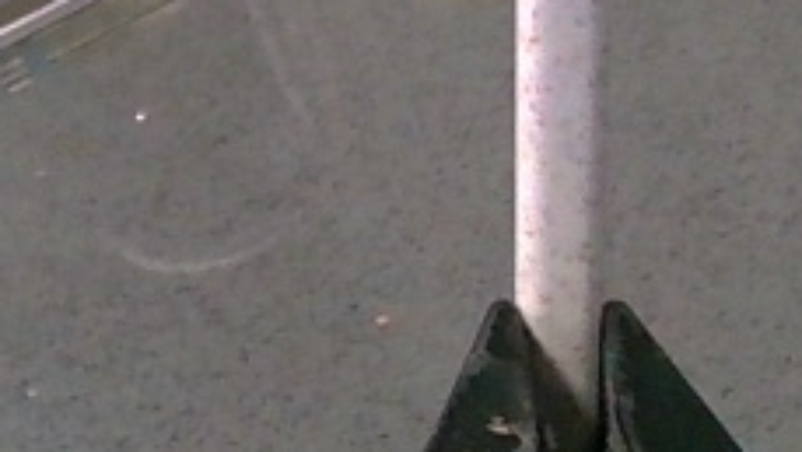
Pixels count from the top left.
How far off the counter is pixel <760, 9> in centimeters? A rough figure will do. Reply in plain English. It's 0 cm up.
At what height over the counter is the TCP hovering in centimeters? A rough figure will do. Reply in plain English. I'd estimate 25 cm.
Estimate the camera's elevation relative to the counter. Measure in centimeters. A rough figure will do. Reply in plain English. It's 32 cm up.
